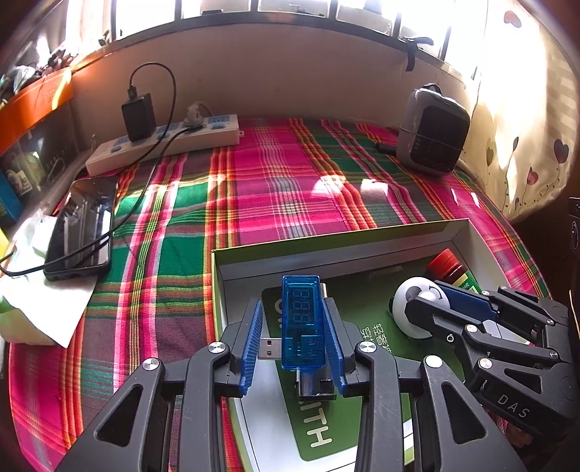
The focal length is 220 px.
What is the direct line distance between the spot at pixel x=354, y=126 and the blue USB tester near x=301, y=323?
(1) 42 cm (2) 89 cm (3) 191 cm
(1)
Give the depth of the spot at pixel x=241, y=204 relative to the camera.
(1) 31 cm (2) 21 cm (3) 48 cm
(2)
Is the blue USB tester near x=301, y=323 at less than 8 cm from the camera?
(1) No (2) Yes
(1)
